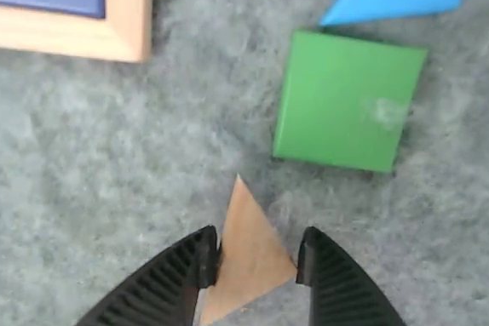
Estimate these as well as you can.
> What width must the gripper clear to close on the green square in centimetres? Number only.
3.6
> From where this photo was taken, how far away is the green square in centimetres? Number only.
10.6
